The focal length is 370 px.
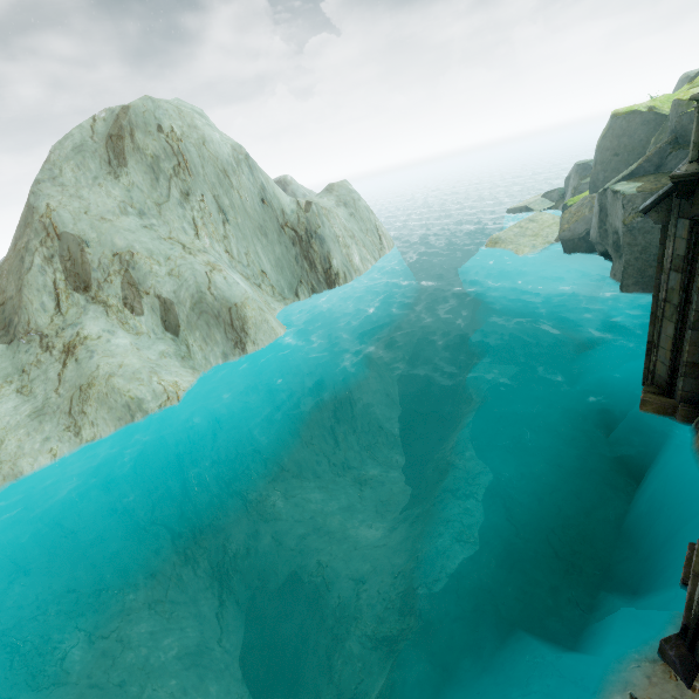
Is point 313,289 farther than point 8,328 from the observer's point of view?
Yes

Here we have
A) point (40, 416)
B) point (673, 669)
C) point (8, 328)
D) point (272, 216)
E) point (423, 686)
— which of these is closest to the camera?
point (673, 669)

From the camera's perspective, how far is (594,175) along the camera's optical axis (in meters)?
23.4

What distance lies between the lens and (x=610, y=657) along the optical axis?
18.9 ft

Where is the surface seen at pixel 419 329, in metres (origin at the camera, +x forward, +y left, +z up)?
(30.87, -5.76, 1.65)

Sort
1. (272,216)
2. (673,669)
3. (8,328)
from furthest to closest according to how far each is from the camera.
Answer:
(272,216) > (8,328) > (673,669)

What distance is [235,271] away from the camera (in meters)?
22.7

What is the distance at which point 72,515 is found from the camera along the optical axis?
13622mm

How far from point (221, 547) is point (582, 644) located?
12.4 meters

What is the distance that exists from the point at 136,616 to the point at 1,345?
1338cm

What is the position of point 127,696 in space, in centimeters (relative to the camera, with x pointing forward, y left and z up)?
(1124, 670, -1043)

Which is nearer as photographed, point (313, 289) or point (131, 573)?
point (131, 573)

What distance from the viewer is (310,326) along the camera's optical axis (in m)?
25.4

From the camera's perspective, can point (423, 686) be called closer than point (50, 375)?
Yes

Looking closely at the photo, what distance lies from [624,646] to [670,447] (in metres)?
5.74

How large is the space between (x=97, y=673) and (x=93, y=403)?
29.3 ft

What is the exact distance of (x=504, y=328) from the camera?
930 inches

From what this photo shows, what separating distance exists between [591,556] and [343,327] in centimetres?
1860

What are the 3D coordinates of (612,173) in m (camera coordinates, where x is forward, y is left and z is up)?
(22.43, -15.68, 10.47)

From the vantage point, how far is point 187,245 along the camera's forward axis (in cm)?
2070

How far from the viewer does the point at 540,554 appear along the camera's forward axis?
10831 mm

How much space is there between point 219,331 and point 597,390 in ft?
57.5

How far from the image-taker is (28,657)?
36.2 ft
